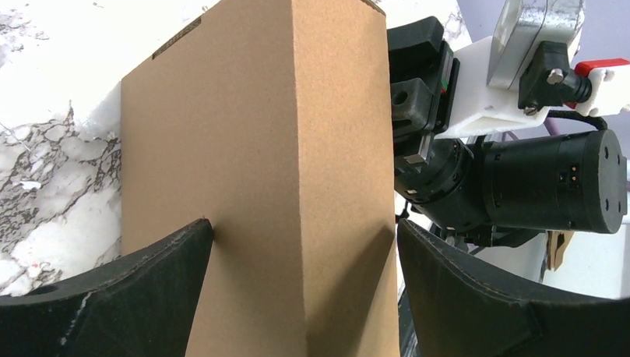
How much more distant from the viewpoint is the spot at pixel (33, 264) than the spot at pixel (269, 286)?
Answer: 8.7 cm
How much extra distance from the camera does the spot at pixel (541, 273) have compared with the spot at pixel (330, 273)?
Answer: 78.8 cm
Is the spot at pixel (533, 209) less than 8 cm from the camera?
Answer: No
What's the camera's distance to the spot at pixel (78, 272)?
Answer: 22.2 cm
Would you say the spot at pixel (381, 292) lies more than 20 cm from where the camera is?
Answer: No
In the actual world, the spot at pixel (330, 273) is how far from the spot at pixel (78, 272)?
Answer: 19.5 cm
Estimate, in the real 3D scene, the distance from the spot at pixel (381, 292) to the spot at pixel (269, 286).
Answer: 4.9 cm
